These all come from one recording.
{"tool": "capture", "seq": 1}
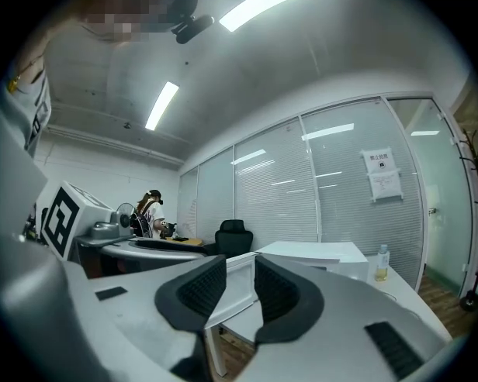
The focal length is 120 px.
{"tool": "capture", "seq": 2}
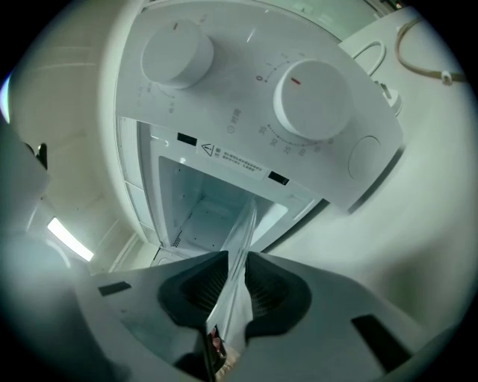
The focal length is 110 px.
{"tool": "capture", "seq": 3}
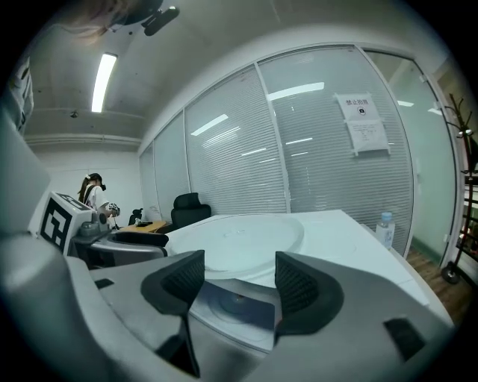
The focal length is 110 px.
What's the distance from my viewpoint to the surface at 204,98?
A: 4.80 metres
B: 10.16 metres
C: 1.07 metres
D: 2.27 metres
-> C
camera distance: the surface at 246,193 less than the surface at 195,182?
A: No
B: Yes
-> B
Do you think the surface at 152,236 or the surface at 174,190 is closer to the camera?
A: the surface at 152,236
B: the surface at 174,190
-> A
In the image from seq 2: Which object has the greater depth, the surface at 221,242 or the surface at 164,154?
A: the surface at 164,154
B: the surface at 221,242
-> B
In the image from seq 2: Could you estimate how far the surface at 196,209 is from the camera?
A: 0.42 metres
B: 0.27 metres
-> A
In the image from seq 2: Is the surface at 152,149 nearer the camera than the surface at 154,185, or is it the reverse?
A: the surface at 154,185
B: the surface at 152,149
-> B
